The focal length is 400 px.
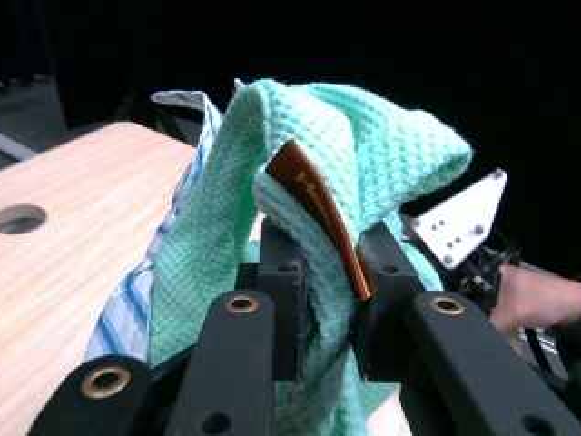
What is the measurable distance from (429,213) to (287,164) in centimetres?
26.1

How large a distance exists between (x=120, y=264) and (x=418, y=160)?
352 millimetres

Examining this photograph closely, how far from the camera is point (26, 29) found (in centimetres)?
193.6

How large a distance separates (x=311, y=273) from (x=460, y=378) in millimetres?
41

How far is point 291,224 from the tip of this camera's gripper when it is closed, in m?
0.026

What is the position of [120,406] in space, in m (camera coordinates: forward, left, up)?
(0.051, 0.022, -0.025)

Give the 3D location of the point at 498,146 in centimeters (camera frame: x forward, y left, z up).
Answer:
(90.1, -47.4, 16.4)

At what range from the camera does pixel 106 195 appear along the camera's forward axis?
45.5cm

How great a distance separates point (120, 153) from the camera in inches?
20.86

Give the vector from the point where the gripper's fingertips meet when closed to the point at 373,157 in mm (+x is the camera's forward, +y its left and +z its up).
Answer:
(-17, -12, 22)

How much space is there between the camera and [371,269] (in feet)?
0.265

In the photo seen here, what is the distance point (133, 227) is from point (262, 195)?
370mm

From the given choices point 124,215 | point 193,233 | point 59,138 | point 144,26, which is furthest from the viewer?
point 59,138

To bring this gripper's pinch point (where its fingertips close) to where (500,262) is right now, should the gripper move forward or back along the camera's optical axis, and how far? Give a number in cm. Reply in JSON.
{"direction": "forward", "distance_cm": 20.0}

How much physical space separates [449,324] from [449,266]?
0.835 feet

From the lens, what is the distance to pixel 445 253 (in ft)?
1.000

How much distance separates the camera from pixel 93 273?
1.195ft

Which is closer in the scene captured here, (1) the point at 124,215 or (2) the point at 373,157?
(2) the point at 373,157

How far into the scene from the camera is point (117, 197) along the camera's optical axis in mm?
457

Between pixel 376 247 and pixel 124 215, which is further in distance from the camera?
pixel 124 215

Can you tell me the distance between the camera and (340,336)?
89 mm

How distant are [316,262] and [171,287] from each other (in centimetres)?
6.5

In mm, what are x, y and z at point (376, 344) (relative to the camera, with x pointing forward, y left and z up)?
(80, -18, -26)

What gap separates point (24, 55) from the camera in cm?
199.1

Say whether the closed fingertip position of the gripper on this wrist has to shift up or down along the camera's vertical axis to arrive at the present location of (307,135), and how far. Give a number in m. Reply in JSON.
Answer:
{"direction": "up", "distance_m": 0.027}

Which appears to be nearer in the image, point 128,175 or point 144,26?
point 128,175

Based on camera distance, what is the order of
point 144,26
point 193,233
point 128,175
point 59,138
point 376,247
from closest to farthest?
point 376,247
point 193,233
point 128,175
point 144,26
point 59,138
